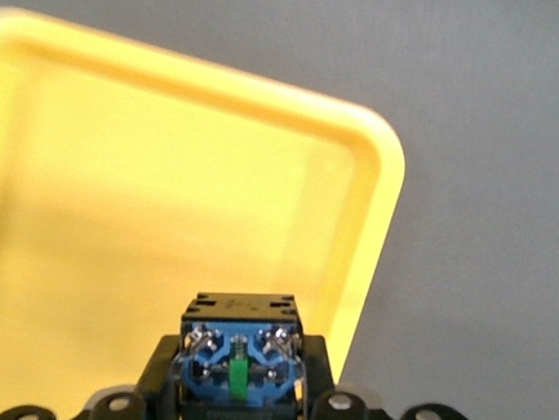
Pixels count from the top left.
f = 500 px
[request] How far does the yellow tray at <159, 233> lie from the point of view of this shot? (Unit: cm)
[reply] 32.1
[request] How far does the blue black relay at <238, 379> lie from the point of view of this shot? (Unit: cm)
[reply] 13.6
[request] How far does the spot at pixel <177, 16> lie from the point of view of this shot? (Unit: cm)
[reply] 29.7
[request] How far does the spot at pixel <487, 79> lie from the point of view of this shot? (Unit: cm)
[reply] 31.4
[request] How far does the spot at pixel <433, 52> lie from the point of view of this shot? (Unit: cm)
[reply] 30.9
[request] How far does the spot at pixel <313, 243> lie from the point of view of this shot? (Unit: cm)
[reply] 32.7
